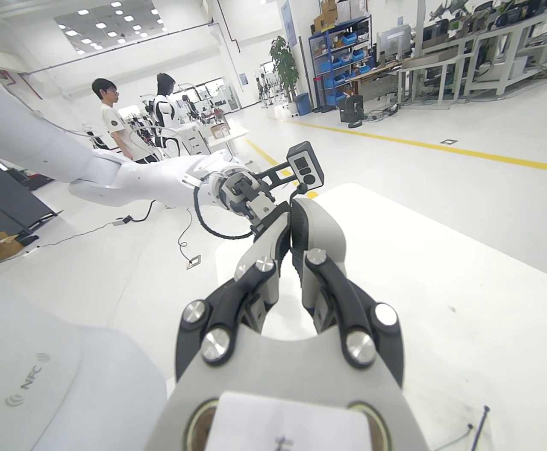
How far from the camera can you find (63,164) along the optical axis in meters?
0.344

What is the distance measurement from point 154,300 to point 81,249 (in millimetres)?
1885

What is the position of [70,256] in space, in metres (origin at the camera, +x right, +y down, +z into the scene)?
(-2.752, 0.565, 2.391)

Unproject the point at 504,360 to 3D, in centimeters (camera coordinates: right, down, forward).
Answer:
(31.4, 21.9, 27.7)

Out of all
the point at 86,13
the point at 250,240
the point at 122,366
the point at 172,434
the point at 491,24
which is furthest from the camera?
the point at 86,13

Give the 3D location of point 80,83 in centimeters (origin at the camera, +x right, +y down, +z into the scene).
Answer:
(-543.0, -331.4, 490.9)

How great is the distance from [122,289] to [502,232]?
9.356 feet

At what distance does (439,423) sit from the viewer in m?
0.248

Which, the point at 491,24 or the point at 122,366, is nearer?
the point at 122,366

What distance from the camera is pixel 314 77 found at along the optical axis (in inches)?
170.02

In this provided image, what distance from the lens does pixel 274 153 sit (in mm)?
3396

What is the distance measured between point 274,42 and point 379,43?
2470 millimetres

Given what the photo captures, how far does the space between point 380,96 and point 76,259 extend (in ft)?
17.685

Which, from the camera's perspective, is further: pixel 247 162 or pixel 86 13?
pixel 86 13

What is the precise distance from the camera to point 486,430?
9.12 inches

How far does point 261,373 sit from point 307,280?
4.1 centimetres

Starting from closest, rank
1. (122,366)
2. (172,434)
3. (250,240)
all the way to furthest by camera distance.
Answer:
(172,434)
(122,366)
(250,240)

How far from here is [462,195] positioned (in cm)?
144.4

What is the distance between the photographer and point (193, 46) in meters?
5.192

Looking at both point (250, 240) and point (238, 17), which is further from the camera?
point (238, 17)

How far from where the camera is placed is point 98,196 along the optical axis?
39.7 cm

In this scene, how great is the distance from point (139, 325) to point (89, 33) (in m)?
7.205

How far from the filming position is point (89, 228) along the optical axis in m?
2.895
